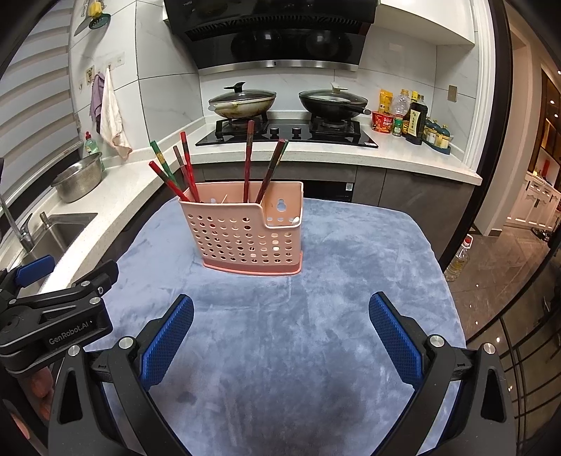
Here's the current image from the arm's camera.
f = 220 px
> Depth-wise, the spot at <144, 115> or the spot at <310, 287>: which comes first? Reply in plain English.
Of the two, the spot at <144, 115> and the spot at <310, 287>, the one nearest the camera is the spot at <310, 287>.
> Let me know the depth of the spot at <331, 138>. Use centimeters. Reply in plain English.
From the viewpoint of this photo, the spot at <331, 138> is 81.4 centimeters away.
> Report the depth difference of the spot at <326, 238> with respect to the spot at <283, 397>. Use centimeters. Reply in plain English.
Relative to the camera, the spot at <326, 238> is deeper than the spot at <283, 397> by 21.1 centimeters.
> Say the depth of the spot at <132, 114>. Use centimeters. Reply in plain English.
The distance between the lens and the spot at <132, 114> is 61.8 centimeters.
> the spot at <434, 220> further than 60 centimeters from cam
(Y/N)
Y
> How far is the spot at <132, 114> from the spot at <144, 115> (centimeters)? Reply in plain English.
The actual distance between the spot at <132, 114> and the spot at <144, 115> is close to 6.5 centimeters.
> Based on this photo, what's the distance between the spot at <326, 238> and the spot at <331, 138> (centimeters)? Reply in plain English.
As the crow flies, the spot at <326, 238> to the spot at <331, 138> is 57.4 centimeters.
